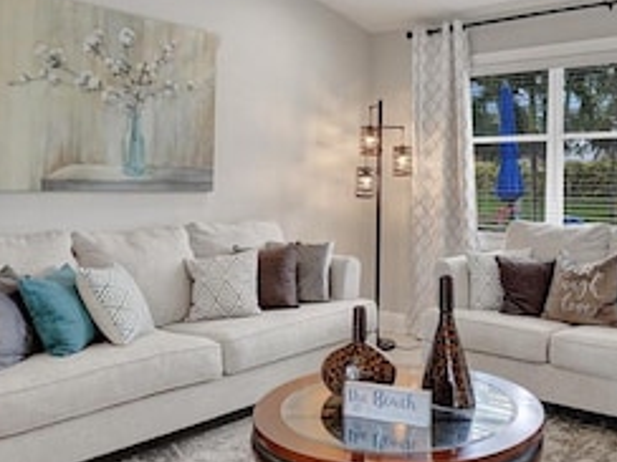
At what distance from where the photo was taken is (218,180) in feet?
15.9

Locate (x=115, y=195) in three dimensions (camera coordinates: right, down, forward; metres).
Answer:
(-1.08, -0.22, 4.35)

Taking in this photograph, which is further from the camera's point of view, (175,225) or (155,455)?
(175,225)

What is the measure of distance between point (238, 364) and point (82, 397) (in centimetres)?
83

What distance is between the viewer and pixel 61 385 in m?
3.02

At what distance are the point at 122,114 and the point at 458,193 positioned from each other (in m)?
2.41

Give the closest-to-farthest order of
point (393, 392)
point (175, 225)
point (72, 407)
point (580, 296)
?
point (393, 392) < point (72, 407) < point (580, 296) < point (175, 225)

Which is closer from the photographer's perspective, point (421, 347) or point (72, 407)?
point (72, 407)

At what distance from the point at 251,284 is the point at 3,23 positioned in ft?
6.00

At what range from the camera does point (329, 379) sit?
262 cm

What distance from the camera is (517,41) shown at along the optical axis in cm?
498

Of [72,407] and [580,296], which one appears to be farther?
[580,296]

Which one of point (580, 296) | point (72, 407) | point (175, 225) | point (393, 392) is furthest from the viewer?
point (175, 225)

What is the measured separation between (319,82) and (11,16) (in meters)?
2.29

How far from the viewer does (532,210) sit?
505 cm

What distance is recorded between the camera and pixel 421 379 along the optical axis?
2.72 m

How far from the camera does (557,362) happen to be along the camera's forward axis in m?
3.50

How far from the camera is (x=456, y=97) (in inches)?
205

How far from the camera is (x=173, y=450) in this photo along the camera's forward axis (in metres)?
3.51

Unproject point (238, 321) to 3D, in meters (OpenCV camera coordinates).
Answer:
(-0.34, 0.47, 3.95)

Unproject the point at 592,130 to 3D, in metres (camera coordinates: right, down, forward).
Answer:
(1.98, -0.70, 4.70)

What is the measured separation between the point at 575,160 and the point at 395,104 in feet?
5.20

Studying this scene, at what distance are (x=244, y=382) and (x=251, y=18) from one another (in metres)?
2.51
